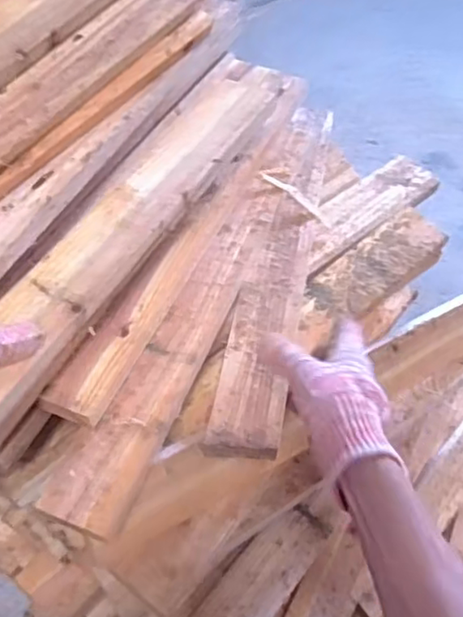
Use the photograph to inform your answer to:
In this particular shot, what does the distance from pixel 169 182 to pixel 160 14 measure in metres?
0.199

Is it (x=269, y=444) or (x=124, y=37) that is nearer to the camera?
(x=269, y=444)

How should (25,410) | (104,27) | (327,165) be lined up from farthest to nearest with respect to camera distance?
1. (327,165)
2. (104,27)
3. (25,410)

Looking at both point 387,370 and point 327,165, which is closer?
point 387,370

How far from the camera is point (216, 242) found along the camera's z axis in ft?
2.108

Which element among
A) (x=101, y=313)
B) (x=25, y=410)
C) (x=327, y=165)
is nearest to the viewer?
(x=25, y=410)

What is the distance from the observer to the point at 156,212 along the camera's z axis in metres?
0.558

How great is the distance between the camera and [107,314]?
1.849 feet

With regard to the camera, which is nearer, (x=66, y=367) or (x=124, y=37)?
(x=66, y=367)

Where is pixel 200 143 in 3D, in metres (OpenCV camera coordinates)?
(-0.029, -0.158, 0.621)

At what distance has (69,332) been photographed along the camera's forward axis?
1.586 ft

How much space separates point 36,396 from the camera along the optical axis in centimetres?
50.2

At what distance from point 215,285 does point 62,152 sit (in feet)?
0.603

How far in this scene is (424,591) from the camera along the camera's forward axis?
1.144 feet

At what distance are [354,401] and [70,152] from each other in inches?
13.59

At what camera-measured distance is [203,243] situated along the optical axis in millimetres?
627

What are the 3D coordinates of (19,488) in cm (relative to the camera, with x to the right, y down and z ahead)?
(-17.8, 15.3, 53.4)

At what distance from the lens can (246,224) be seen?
0.658m

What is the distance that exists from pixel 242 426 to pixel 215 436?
25 millimetres

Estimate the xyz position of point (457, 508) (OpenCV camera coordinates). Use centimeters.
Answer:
(29.2, 25.8, 80.3)

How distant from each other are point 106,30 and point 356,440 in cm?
46.1

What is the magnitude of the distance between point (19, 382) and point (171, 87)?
38.2 cm

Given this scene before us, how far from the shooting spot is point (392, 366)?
2.235 feet
